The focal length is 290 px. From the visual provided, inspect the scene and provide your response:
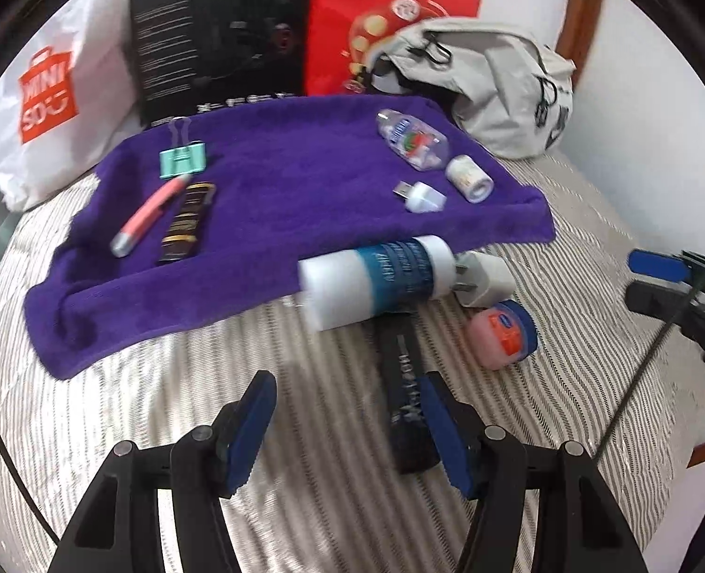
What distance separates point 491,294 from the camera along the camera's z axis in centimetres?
14.8

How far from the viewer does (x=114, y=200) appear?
16.0 cm

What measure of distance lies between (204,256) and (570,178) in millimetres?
488

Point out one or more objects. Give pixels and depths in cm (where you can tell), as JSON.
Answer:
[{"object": "USB plug", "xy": [420, 196], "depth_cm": 18.5}, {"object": "black box", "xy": [220, 43]}, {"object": "red bag", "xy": [390, 28]}, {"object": "small white jar", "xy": [470, 179], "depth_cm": 20.5}, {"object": "purple towel", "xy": [277, 202], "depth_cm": 19.3}, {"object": "white shopping bag", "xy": [43, 113]}]

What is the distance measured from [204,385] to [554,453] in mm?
149

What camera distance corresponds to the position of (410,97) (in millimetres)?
278

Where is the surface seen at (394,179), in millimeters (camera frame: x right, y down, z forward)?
(34, -88, 224)

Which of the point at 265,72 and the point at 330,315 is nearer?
the point at 330,315

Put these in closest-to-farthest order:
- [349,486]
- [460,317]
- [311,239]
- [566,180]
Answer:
1. [349,486]
2. [311,239]
3. [460,317]
4. [566,180]

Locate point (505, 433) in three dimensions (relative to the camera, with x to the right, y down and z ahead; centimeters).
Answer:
(4.6, 4.3, 6.9)

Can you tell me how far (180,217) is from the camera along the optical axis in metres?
0.164

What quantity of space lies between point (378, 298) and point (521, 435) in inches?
4.30

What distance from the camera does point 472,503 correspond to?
3.92 inches

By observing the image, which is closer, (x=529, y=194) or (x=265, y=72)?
(x=529, y=194)

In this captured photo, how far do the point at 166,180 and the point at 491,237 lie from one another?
26.8 cm

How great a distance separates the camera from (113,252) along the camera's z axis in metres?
0.147

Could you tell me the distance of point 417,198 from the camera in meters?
0.186

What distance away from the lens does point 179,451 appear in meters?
0.059
